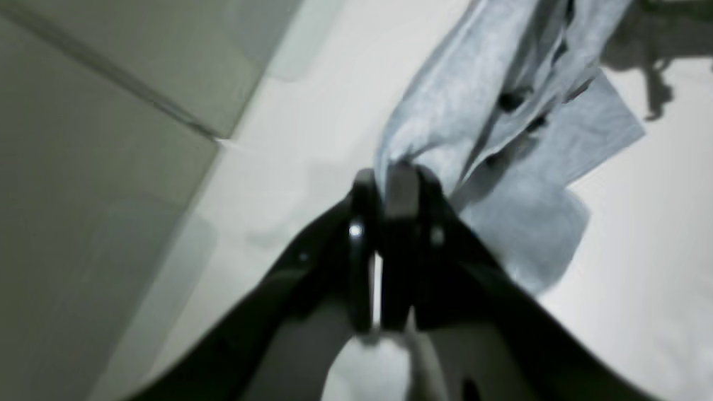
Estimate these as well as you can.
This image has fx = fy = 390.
The camera depth at the white table at (x=705, y=250) is 362 mm.
As far as I can tell, the spot at pixel (x=134, y=102) is 439 mm from the camera.
A straight line from the white table at (x=705, y=250) to the spot at pixel (x=370, y=32) would be 471 mm long.
